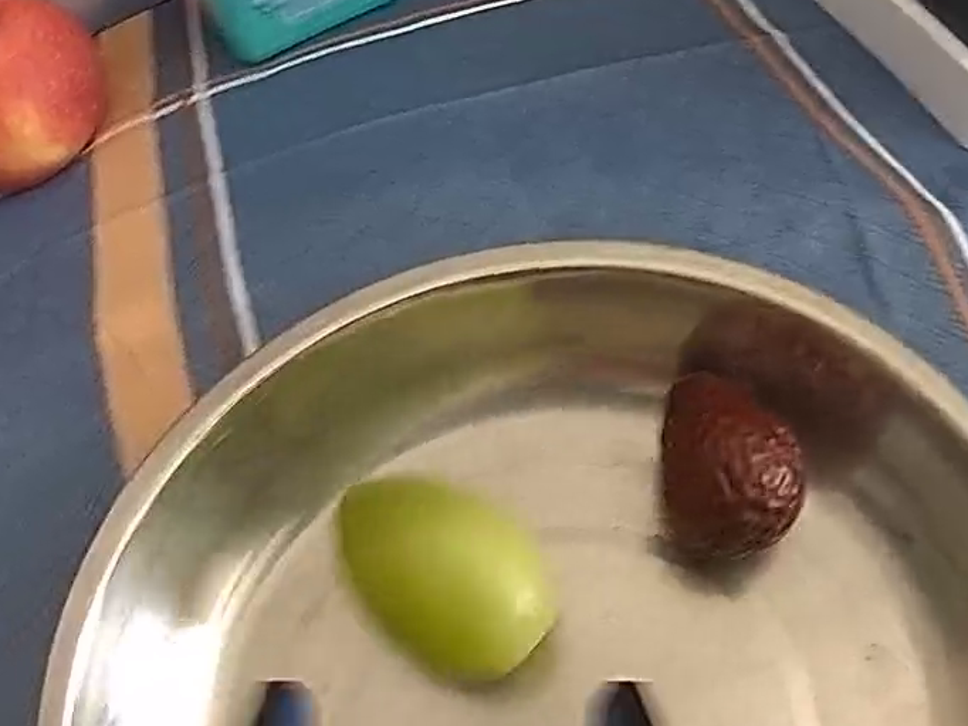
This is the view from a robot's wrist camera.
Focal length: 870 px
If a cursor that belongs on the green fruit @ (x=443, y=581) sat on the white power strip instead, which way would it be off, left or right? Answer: Right.
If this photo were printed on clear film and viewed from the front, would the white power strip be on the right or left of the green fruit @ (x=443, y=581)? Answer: Right.
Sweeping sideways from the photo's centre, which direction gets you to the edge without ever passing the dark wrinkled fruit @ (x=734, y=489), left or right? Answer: Left.
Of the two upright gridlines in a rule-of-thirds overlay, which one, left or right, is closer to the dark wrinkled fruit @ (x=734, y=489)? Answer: Right.
